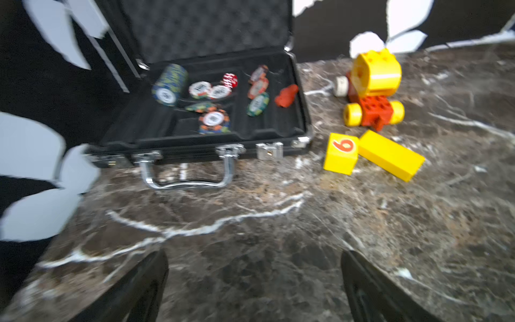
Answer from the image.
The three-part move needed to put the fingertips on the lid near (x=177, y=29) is 131 mm to the left, 130 mm up and 313 mm forward.
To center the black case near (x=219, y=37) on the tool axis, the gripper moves 60 mm to the left and 119 mm up.
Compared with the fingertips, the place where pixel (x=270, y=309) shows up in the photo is lower.
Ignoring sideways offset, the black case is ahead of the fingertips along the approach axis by 311 mm.
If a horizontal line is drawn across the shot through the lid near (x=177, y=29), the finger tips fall below it.
